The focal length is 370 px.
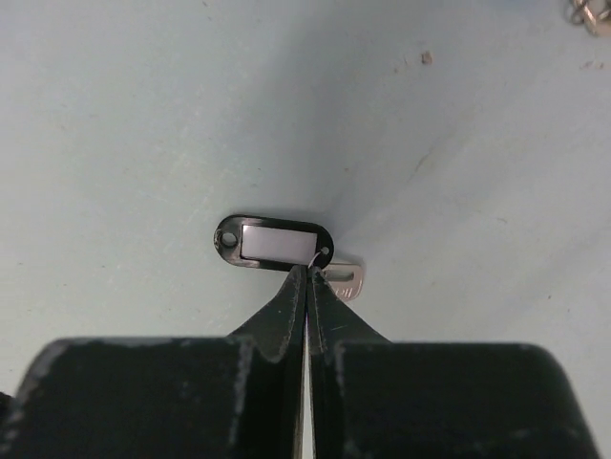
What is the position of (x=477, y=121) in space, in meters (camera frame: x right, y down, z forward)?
(0.061, -0.040, 0.134)

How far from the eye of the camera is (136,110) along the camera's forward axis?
0.127 meters

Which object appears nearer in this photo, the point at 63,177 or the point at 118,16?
the point at 118,16

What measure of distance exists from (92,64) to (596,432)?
316 millimetres

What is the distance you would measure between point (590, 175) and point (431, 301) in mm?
81

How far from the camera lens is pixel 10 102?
124 millimetres

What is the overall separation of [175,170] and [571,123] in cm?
14.7

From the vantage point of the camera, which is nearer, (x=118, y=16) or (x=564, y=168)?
(x=118, y=16)

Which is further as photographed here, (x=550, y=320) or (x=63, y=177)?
(x=550, y=320)

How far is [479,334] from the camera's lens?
0.596 feet

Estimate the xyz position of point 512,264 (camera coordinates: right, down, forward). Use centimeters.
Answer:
(8.9, 1.4, 16.3)

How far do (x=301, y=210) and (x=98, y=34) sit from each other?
0.290 ft

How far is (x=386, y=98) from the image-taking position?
129mm

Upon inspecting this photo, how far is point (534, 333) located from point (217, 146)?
172mm

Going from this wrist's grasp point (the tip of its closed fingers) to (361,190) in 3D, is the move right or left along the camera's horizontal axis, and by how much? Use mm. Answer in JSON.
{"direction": "right", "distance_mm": 21}

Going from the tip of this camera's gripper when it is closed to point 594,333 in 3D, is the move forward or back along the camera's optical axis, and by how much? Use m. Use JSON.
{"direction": "forward", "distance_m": 0.035}

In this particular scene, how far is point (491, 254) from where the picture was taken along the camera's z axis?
161 millimetres

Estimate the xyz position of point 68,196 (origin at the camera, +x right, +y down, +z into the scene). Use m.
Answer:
(-0.092, -0.013, 0.140)

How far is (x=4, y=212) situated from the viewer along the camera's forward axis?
0.142m

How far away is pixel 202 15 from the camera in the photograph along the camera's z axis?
11.5 cm

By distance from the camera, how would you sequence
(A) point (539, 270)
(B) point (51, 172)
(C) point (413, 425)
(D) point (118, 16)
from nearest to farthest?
(C) point (413, 425), (D) point (118, 16), (B) point (51, 172), (A) point (539, 270)

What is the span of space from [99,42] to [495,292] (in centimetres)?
18.3

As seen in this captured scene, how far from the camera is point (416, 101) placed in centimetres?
13.0

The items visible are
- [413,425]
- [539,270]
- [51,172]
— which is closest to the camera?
[413,425]

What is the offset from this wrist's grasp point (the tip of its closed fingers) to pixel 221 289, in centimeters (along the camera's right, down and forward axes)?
(-3.7, 0.8, 1.3)

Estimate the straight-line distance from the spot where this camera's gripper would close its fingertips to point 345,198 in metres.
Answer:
0.034

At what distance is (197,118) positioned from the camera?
129 mm
